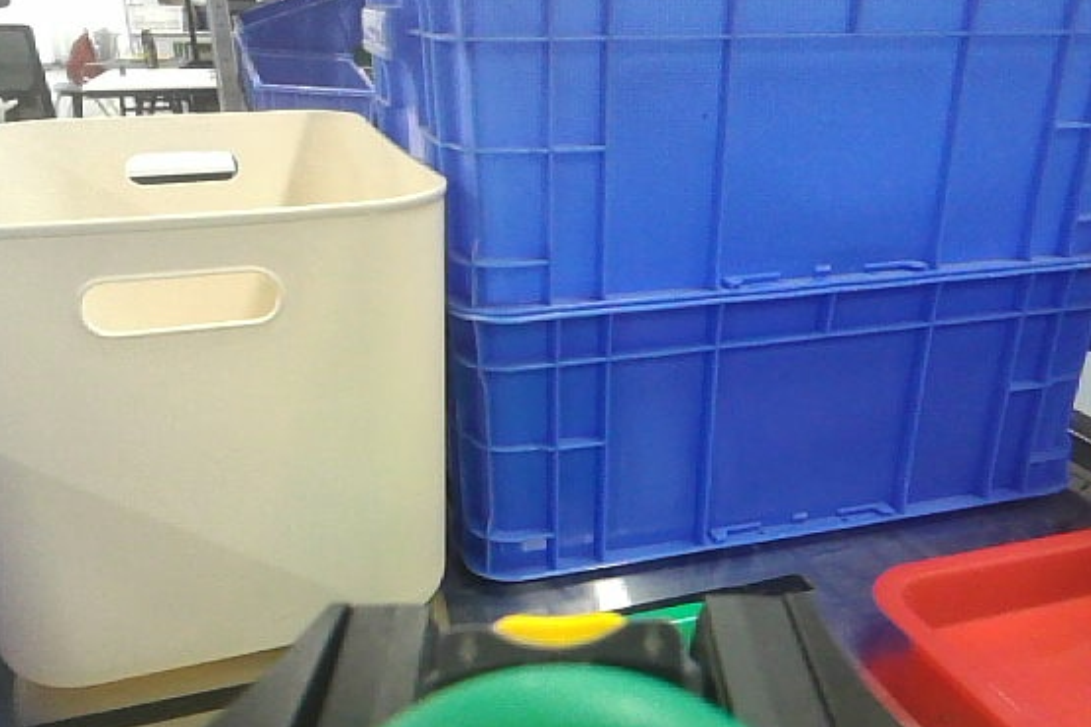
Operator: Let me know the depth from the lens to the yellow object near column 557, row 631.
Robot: Roughly 99 millimeters
